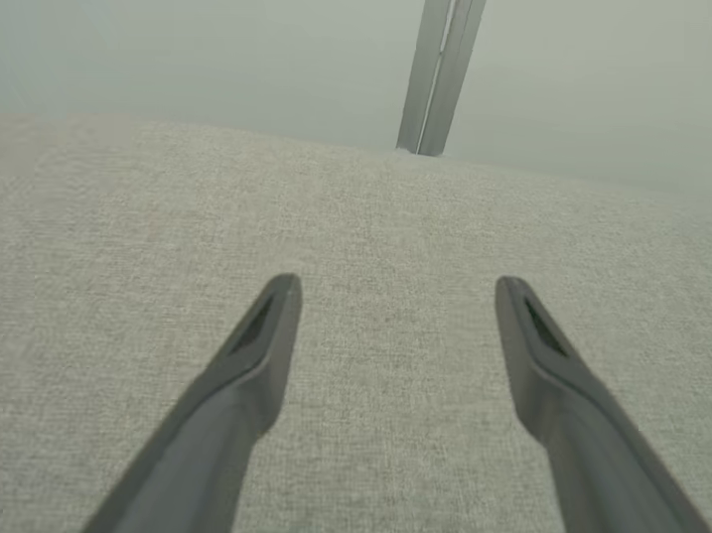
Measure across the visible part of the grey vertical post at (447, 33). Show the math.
True size ≈ 7.5 cm
Edge pixels: (419, 26), (474, 41)
Size in pixels = √((474 − 419)² + (41 − 26)²) = 57 px
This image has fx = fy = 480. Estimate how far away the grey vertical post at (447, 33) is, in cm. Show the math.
Depth = focal length × true size / size in pixels = 480 × 7.5 / 57 = 63.2 cm
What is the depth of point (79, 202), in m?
0.263
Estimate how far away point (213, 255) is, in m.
0.245
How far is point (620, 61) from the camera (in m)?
0.657
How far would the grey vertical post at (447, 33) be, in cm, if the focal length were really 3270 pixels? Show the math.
Depth = focal length × true size / size in pixels = 3270 × 7.5 / 57 = 430.3 cm
